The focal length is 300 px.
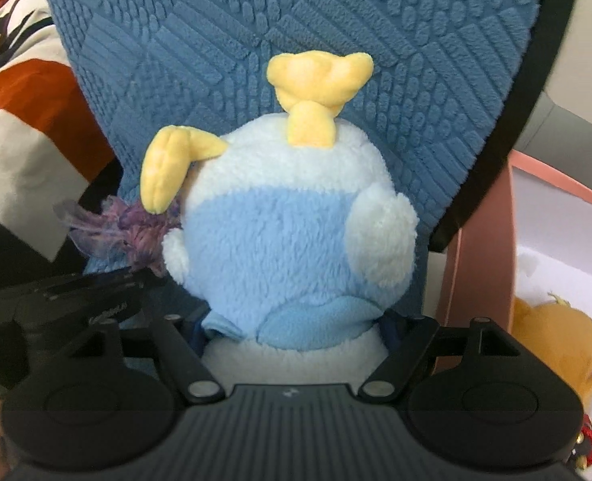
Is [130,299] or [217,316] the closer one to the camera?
[217,316]

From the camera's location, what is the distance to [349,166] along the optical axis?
0.099 meters

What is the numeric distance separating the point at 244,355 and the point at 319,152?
0.073 metres

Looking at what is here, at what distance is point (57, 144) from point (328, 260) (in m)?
0.353

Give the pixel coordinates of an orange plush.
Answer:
(557, 345)

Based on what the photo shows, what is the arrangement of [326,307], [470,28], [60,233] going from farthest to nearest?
[60,233]
[470,28]
[326,307]

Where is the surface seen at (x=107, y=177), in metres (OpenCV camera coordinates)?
(-0.251, -0.083, 0.332)

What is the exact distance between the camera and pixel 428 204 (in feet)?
0.833

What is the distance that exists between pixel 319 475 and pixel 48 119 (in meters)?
0.404

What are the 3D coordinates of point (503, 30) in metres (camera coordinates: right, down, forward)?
(0.125, -0.123, 0.110)

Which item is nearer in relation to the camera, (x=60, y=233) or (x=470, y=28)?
(x=470, y=28)

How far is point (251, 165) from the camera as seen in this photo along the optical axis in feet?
0.320

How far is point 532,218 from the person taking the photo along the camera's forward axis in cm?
25.7

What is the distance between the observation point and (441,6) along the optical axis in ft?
0.383

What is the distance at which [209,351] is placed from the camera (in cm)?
9.4

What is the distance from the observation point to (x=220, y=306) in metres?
0.099

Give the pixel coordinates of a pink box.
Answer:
(484, 265)

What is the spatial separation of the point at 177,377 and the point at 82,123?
373 millimetres

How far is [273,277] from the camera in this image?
0.095 meters
